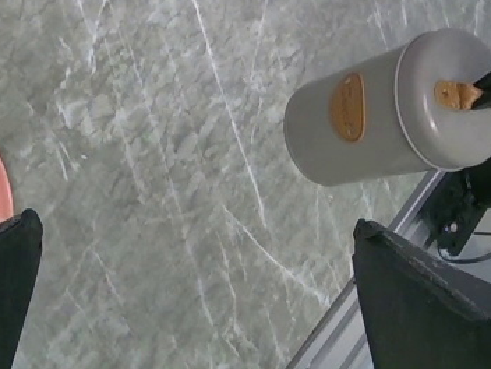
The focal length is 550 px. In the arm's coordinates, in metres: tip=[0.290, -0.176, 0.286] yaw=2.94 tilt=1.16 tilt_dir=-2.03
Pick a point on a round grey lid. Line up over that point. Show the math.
Round grey lid: at (452, 140)
Going straight down, the gripper lands at: (16, 259)
Gap right in the picture ≈ 0.265 m
Gap up in the picture ≈ 0.087 m
Picture right, in the arm's axes = (cos(yaw), sin(yaw)) = (cos(2.94), sin(2.94)) = (-0.980, 0.200)
Picture up, in the arm's axes = (-sin(yaw), cos(yaw)) = (-0.200, -0.980)
Move = gap right × picture right + gap up × picture up = 0.265 × (-0.980, 0.200) + 0.087 × (-0.200, -0.980) = (-0.277, -0.032) m
Target = tip + move = (0.290, -0.176) + (-0.277, -0.032) = (0.013, -0.208) m
Length of the move = √((-0.277)² + (-0.032)²) = 0.279 m
Lined up before moving (within 0.02 m)? 0.279 ≥ 0.02, so no
